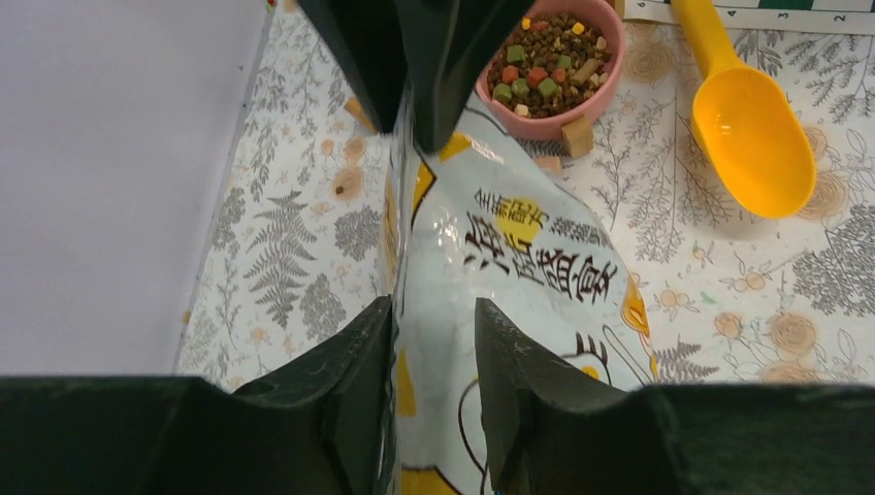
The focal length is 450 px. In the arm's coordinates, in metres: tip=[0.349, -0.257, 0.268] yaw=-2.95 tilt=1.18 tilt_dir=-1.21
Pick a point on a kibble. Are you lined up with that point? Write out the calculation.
Kibble: pixel (554, 56)
Where the gripper would land if lowered straight down: (437, 309)
Offset right in the picture ~ 0.030 m
Offset up in the picture ~ 0.247 m
Picture right, in the arm's axes = (cos(yaw), sin(yaw)) = (cos(-2.95), sin(-2.95)) = (-0.982, -0.190)
Picture up, in the arm's axes = (-sin(yaw), cos(yaw)) = (0.190, -0.982)
Move = offset right * picture right + offset up * picture up = 0.030 * (-0.982, -0.190) + 0.247 * (0.190, -0.982) = (0.017, -0.248) m
New position = tip + move = (0.349, -0.257) + (0.017, -0.248) = (0.366, -0.505) m
Length of the move = sqrt(0.017**2 + (-0.248)**2) = 0.249 m
Lined up (within 0.02 m)? 0.249 >= 0.02, so no
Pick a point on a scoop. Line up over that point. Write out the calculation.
Scoop: pixel (748, 134)
Where the gripper would land if lowered straight down: (437, 309)
Offset right in the picture ~ 0.165 m
Offset up in the picture ~ 0.157 m
Picture right, in the arm's axes = (cos(yaw), sin(yaw)) = (cos(-2.95), sin(-2.95)) = (-0.982, -0.190)
Picture up, in the arm's axes = (-sin(yaw), cos(yaw)) = (0.190, -0.982)
Move = offset right * picture right + offset up * picture up = 0.165 * (-0.982, -0.190) + 0.157 * (0.190, -0.982) = (-0.132, -0.186) m
New position = tip + move = (0.349, -0.257) + (-0.132, -0.186) = (0.217, -0.443) m
Length of the move = sqrt((-0.132)**2 + (-0.186)**2) = 0.228 m
Already lined up (within 0.02 m)? 0.228 >= 0.02, so no
